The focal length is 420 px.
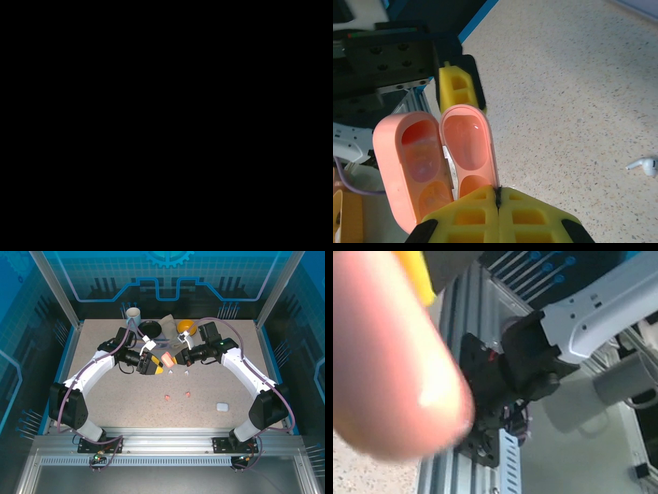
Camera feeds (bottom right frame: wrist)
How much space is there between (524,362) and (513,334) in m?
0.04

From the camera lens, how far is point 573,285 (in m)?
0.82

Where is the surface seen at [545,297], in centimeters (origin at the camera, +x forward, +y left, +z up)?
(83.6, -9.8, 14.9)

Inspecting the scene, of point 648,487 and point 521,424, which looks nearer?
point 521,424

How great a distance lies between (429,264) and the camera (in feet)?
0.35

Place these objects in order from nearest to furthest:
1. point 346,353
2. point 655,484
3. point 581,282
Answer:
point 346,353
point 581,282
point 655,484

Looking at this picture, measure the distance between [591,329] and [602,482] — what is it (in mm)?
391

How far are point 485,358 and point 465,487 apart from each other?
205 millimetres

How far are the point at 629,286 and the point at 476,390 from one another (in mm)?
222

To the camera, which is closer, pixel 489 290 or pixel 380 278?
pixel 380 278

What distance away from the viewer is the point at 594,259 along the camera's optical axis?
2.548 feet

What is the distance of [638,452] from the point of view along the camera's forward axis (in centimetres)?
94.1

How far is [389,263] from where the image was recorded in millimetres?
60

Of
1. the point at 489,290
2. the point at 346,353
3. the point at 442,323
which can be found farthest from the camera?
the point at 489,290

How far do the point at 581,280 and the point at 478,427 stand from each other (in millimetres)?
419

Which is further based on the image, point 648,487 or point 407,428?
point 648,487

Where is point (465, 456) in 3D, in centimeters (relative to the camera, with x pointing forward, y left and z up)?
(49.7, 3.7, -9.9)

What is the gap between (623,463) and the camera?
850 millimetres

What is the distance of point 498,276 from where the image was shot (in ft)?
2.61

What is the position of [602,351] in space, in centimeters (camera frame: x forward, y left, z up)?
(108.2, -27.0, 5.4)

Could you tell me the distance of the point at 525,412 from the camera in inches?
24.64

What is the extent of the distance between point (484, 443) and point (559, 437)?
0.713 ft

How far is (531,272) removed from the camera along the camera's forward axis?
0.79 metres
